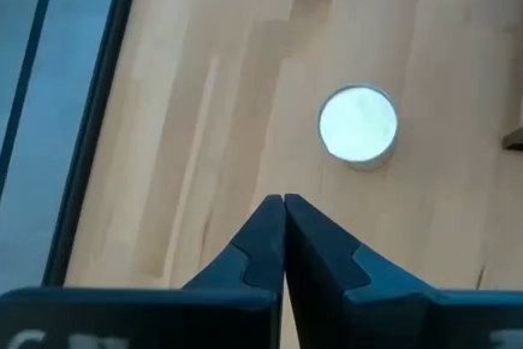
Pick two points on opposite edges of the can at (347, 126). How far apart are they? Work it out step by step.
Actual span ≈ 6.4 cm
Endpoints: (319, 126), (397, 126)
Span in pixels = 397 − 319 = 78 px
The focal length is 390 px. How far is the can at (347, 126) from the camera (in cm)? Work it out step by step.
Distance = focal length × actual span / span in pixels = 390 × 6.4 / 78 = 32.0 cm
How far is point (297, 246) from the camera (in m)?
0.08
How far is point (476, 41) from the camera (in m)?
0.39
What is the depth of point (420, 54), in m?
0.41
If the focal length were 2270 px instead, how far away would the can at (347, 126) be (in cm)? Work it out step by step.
Distance = focal length × actual span / span in pixels = 2270 × 6.4 / 78 = 186.3 cm
